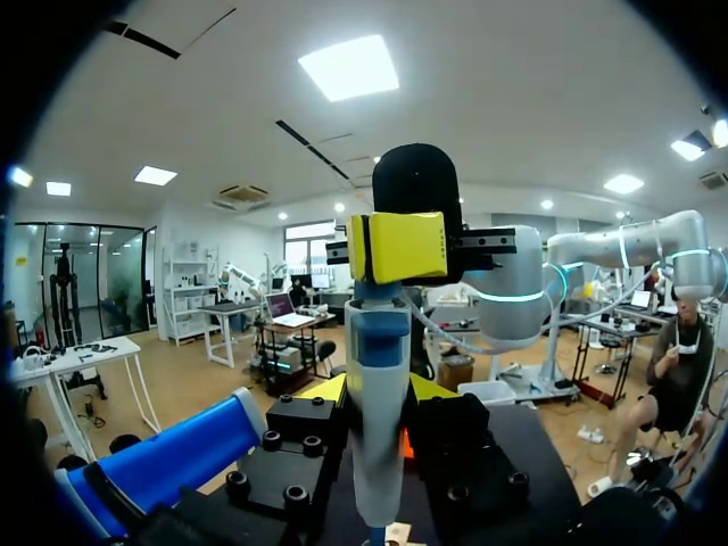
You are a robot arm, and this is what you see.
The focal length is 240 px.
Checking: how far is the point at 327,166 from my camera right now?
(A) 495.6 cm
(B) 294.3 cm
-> B
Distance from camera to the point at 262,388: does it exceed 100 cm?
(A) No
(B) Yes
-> B
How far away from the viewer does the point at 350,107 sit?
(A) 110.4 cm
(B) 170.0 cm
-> B
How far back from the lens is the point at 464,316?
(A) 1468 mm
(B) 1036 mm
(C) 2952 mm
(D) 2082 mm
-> D
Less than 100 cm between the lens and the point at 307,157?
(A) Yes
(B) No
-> B
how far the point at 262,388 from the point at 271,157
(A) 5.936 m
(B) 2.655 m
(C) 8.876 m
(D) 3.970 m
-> B
